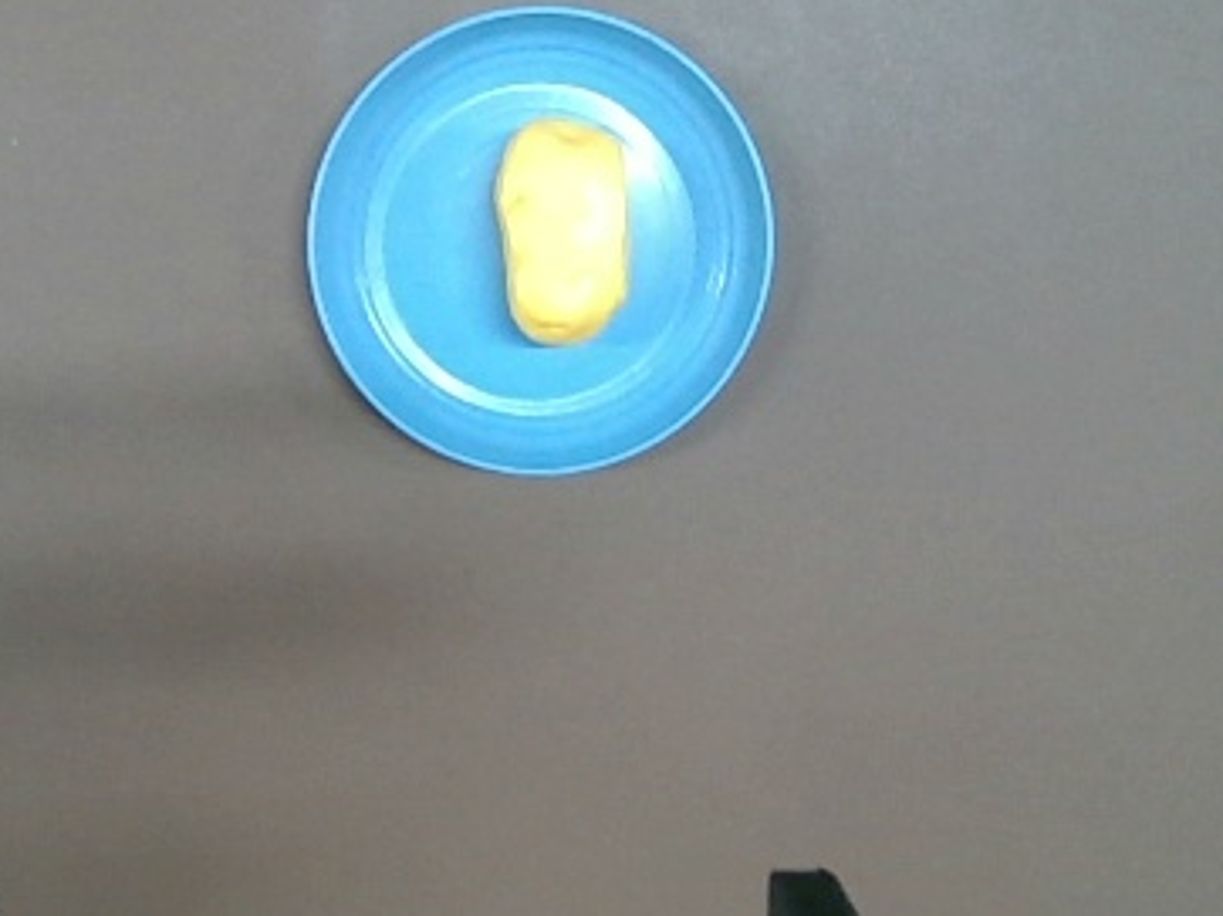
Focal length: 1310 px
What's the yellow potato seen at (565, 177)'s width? 5.1 cm
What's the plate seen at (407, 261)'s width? 19.8 cm
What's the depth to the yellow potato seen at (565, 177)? 53.1 cm
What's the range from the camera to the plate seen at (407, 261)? 57.4 cm
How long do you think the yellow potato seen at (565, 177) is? 9.2 cm
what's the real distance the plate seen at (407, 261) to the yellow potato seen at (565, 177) 8.4 cm
